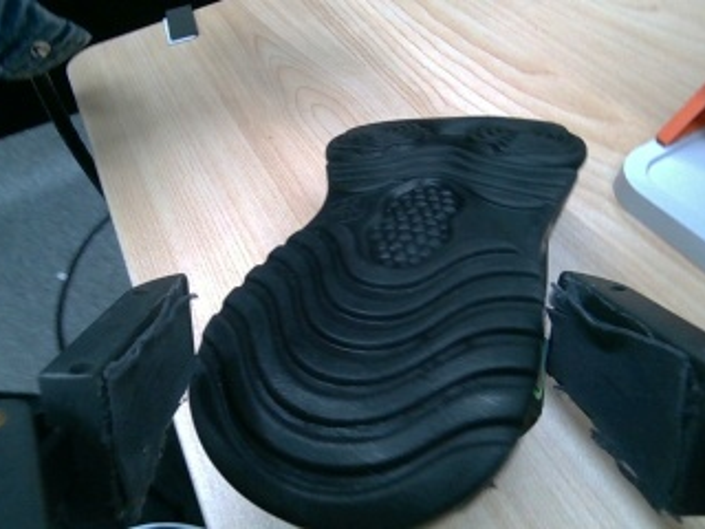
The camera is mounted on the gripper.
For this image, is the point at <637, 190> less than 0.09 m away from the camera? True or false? False.
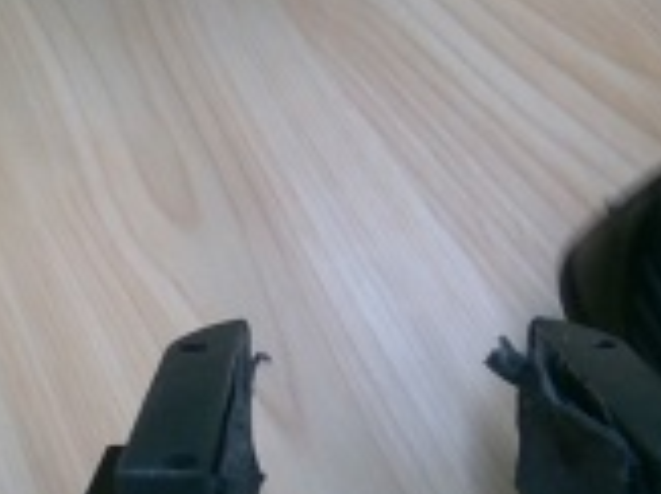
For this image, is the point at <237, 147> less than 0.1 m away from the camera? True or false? False.
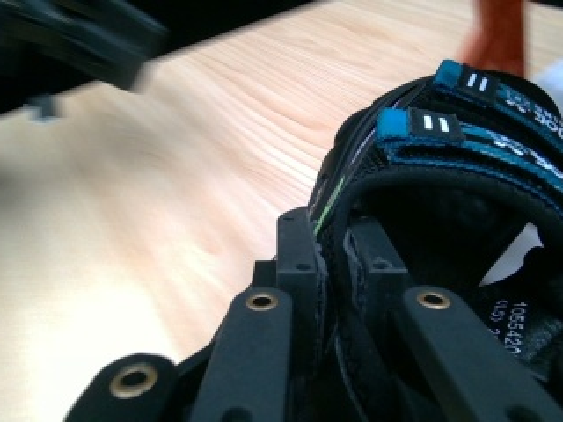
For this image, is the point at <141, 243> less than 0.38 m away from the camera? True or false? True.
